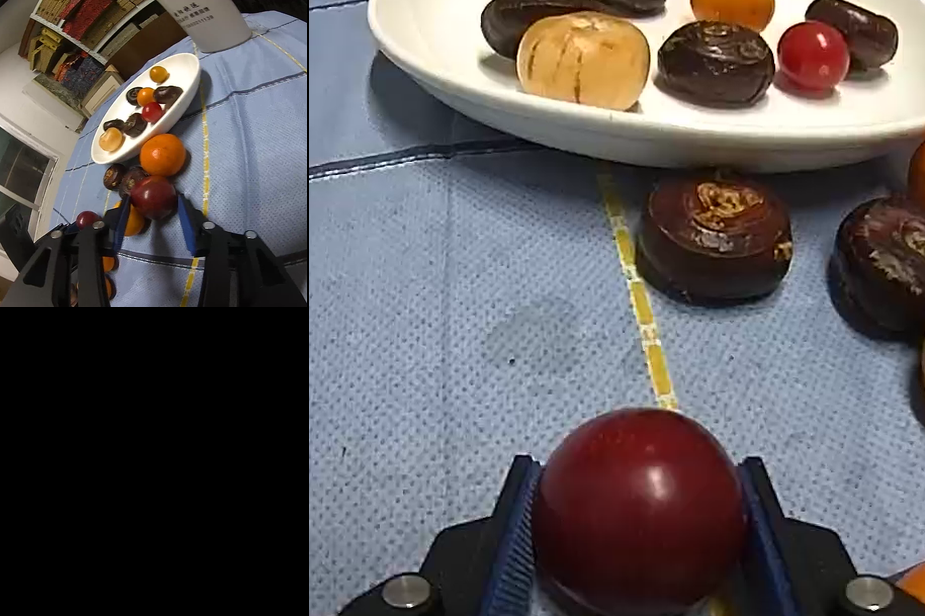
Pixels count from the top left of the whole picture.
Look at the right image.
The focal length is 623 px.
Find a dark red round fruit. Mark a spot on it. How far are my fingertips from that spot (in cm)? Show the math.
Where the fingertips would meet: at (634, 485), depth ≈ 13.1 cm
Dark red round fruit: at (639, 513), depth ≈ 9.3 cm
Ahead = object depth - fingertip depth = 9.3 - 13.1 = -3.8 cm
Right of the fingertips ≈ 0.1 cm
Down from the fingertips ≈ -0.5 cm
Straight-line distance = sqrt(ahead^2 + right^2 + down^2) = sqrt((-3.8)^2 + 0.1^2 + (-0.5)^2) = 3.8 cm
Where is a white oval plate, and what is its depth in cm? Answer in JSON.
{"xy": [442, 0], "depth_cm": 24.6}
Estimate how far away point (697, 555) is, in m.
0.095
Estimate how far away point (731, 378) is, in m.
0.151
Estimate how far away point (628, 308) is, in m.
0.162
